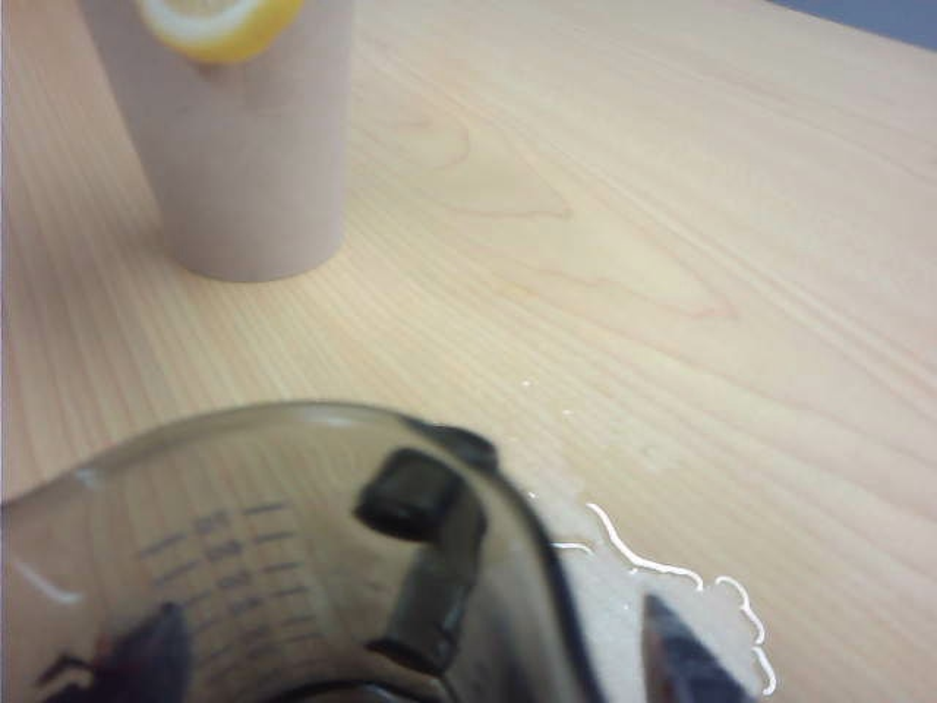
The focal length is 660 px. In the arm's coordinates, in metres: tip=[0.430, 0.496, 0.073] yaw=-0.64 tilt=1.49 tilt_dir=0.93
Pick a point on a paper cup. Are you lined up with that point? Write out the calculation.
Paper cup: at (251, 147)
Going straight down, the gripper lands at: (409, 698)
Offset right in the image ≈ -0.053 m
Offset up in the image ≈ 0.109 m
Image right, in the arm's axes = (cos(yaw), sin(yaw)) = (cos(-0.64), sin(-0.64)) = (0.802, -0.597)
Image up, in the arm's axes = (-sin(yaw), cos(yaw)) = (0.597, 0.802)
Move = offset right · image right + offset up · image up = -0.053 · (0.802, -0.597) + 0.109 · (0.597, 0.802) = (0.023, 0.119) m
Target = tip + move = (0.430, 0.496) + (0.023, 0.119) = (0.453, 0.615) m
Length of the move = √(0.023² + 0.119²) = 0.121 m
Lined up (within 0.02 m)? 0.121 ≥ 0.02, so no
